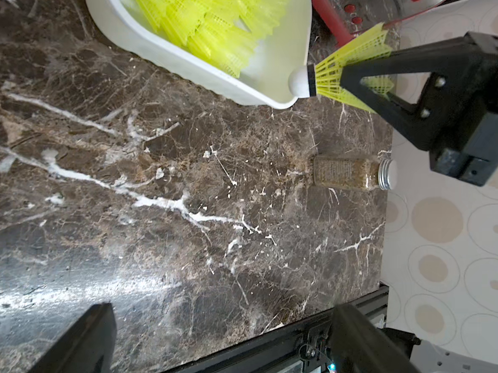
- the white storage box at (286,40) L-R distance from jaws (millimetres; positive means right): +83
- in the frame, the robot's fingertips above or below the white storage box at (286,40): below
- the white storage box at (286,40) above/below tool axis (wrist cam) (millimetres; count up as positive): +49
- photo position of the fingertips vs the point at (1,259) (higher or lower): lower
